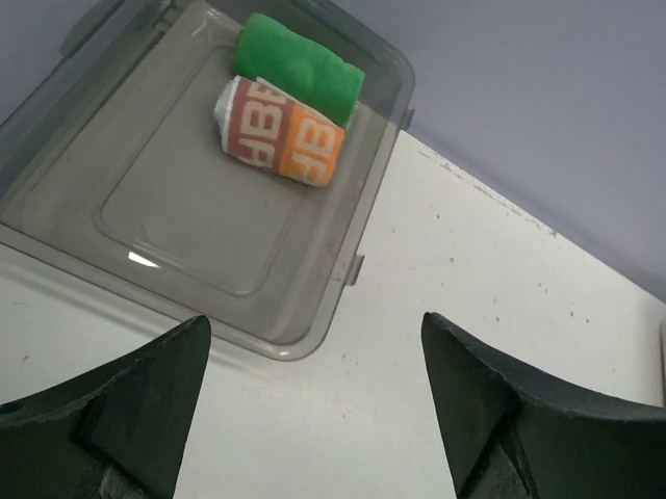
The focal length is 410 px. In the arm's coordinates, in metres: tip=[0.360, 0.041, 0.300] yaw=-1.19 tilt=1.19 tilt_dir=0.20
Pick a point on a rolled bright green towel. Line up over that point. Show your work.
Rolled bright green towel: at (300, 66)
Where the gripper would land: (210, 361)
Offset right in the picture ≈ 0.064 m
Offset up in the picture ≈ 0.337 m
Picture right, in the arm's axes = (cos(yaw), sin(yaw)) = (cos(-1.19), sin(-1.19)) = (0.372, -0.928)
Picture up, in the arm's axes = (-sin(yaw), cos(yaw)) = (0.928, 0.372)
Move = offset right × picture right + offset up × picture up = 0.064 × (0.372, -0.928) + 0.337 × (0.928, 0.372) = (0.337, 0.066) m
New position = tip + move = (0.360, 0.041) + (0.337, 0.066) = (0.697, 0.107) m
Distance to move = √(0.337² + 0.066²) = 0.343 m
Lined up already (within 0.02 m)? 0.343 ≥ 0.02, so no
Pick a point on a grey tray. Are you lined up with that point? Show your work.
Grey tray: at (198, 218)
Where the gripper would land: (210, 361)
Offset right in the picture ≈ -0.027 m
Offset up in the picture ≈ 0.149 m
Picture right, in the arm's axes = (cos(yaw), sin(yaw)) = (cos(-1.19), sin(-1.19)) = (0.372, -0.928)
Picture up, in the arm's axes = (-sin(yaw), cos(yaw)) = (0.928, 0.372)
Move = offset right × picture right + offset up × picture up = -0.027 × (0.372, -0.928) + 0.149 × (0.928, 0.372) = (0.128, 0.080) m
New position = tip + move = (0.360, 0.041) + (0.128, 0.080) = (0.488, 0.121) m
Distance to move = √(0.128² + 0.080²) = 0.151 m
Lined up (within 0.02 m)? 0.151 ≥ 0.02, so no
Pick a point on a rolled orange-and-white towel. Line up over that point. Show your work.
Rolled orange-and-white towel: at (278, 132)
Where the gripper would land: (210, 361)
Offset right in the picture ≈ 0.041 m
Offset up in the picture ≈ 0.237 m
Picture right, in the arm's axes = (cos(yaw), sin(yaw)) = (cos(-1.19), sin(-1.19)) = (0.372, -0.928)
Picture up, in the arm's axes = (-sin(yaw), cos(yaw)) = (0.928, 0.372)
Move = offset right × picture right + offset up × picture up = 0.041 × (0.372, -0.928) + 0.237 × (0.928, 0.372) = (0.235, 0.050) m
New position = tip + move = (0.360, 0.041) + (0.235, 0.050) = (0.595, 0.091) m
Distance to move = √(0.235² + 0.050²) = 0.240 m
Lined up already (within 0.02 m)? 0.240 ≥ 0.02, so no
